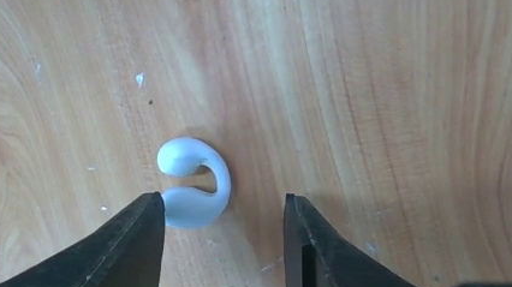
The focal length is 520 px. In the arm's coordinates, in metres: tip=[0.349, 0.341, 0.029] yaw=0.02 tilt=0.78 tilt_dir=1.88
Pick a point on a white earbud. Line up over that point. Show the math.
White earbud: pixel (195, 205)
Where the gripper would land: (229, 198)
Offset right in the image: about -0.011 m
Offset up in the image: about -0.003 m
Image right, in the arm's axes = (cos(yaw), sin(yaw)) = (cos(0.02), sin(0.02)) = (1.000, 0.020)
Image up, in the arm's axes = (-sin(yaw), cos(yaw)) = (-0.020, 1.000)
Move = offset right * image right + offset up * image up = -0.011 * (1.000, 0.020) + (-0.003) * (-0.020, 1.000) = (-0.011, -0.003) m
New position = tip + move = (0.349, 0.341) + (-0.011, -0.003) = (0.338, 0.338) m
Distance to move = sqrt((-0.011)^2 + (-0.003)^2) = 0.011 m
Lined up before the move (within 0.02 m)? 0.011 < 0.02, so yes
